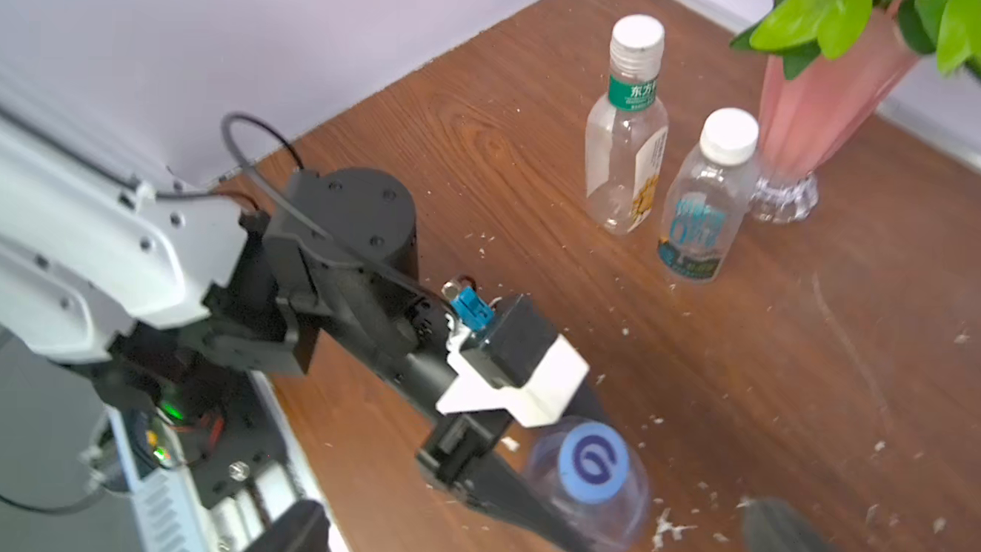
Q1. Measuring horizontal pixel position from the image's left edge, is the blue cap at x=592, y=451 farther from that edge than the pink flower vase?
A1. no

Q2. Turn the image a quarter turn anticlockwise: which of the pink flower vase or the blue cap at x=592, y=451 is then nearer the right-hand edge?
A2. the blue cap

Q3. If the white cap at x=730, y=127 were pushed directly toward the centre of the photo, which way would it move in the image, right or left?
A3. left

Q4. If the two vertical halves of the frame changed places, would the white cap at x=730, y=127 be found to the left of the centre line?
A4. yes

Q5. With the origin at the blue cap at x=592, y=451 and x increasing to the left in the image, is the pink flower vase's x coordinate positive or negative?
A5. negative

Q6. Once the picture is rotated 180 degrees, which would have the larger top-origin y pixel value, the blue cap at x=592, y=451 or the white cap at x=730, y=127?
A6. the white cap

